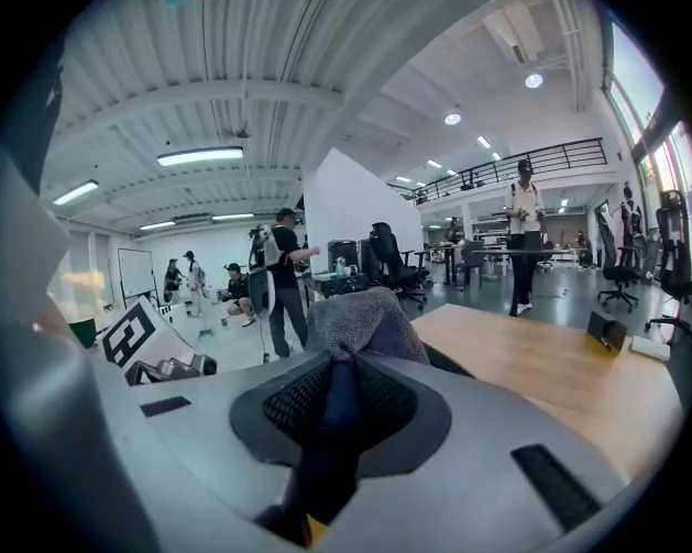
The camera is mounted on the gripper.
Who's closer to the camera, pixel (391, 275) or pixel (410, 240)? Pixel (391, 275)
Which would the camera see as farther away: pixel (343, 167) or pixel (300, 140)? Pixel (343, 167)
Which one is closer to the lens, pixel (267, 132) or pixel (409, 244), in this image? Pixel (267, 132)
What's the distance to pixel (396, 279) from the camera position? Around 2.03 m
